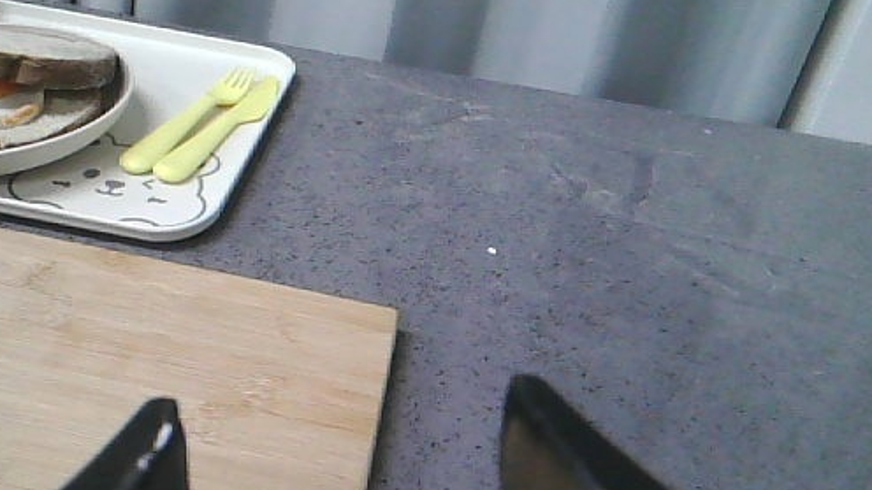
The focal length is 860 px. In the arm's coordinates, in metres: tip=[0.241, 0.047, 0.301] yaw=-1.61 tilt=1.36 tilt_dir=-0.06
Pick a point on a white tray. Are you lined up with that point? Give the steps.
White tray: pixel (83, 190)
Where the gripper would land if it went straight down: below the picture
Error right in the picture ≈ -0.135 m
Error up in the picture ≈ 0.352 m
Picture right, in the arm's axes = (cos(yaw), sin(yaw)) = (cos(-1.61), sin(-1.61)) = (-0.039, -0.999)
Picture up, in the arm's axes = (-sin(yaw), cos(yaw)) = (0.999, -0.039)
Move = error right * picture right + error up * picture up = -0.135 * (-0.039, -0.999) + 0.352 * (0.999, -0.039) = (0.357, 0.121) m
New position = tip + move = (0.241, 0.047) + (0.357, 0.121) = (0.598, 0.168) m
Distance to move = sqrt(0.357^2 + 0.121^2) = 0.377 m
Lined up (within 0.02 m)? 0.377 >= 0.02, so no
